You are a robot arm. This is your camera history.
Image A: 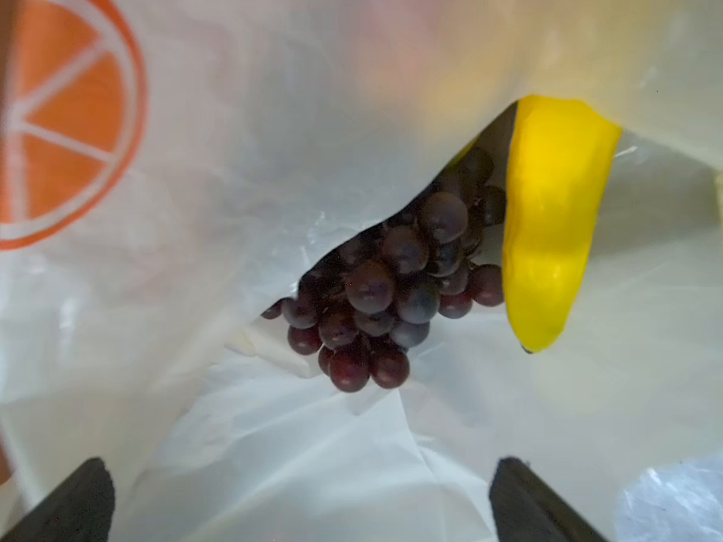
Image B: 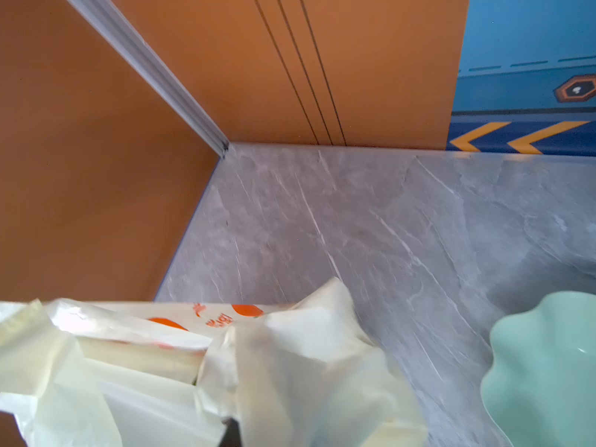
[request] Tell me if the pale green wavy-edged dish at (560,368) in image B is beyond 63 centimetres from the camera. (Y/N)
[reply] N.
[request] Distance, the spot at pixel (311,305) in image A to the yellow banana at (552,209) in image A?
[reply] 9.7 centimetres.
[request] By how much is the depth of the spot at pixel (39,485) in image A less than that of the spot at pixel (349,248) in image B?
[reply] 40.5 centimetres.
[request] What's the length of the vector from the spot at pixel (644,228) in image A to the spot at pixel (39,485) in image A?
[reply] 22.7 centimetres.
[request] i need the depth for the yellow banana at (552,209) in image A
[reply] 13.5 centimetres.
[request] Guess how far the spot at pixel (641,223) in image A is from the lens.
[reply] 18.1 centimetres.
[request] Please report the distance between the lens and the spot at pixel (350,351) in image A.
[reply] 18.1 centimetres.
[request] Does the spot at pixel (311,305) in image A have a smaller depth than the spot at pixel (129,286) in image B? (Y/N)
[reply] Y.
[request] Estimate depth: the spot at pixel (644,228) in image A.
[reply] 18.2 centimetres.
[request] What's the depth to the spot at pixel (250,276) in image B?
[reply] 56.5 centimetres.
